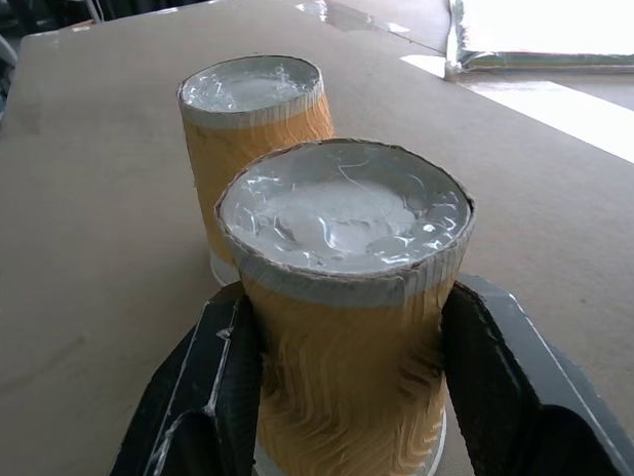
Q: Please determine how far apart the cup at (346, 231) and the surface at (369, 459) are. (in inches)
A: I'd say 2.0 inches.
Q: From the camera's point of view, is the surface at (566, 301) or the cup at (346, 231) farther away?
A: Farther: the surface at (566, 301)
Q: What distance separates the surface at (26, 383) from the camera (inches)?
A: About 5.9 inches from the camera.
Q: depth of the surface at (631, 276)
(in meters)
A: I'd estimate 0.160 meters.
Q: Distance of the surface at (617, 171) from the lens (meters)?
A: About 0.209 meters from the camera.
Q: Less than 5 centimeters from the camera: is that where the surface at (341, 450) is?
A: no
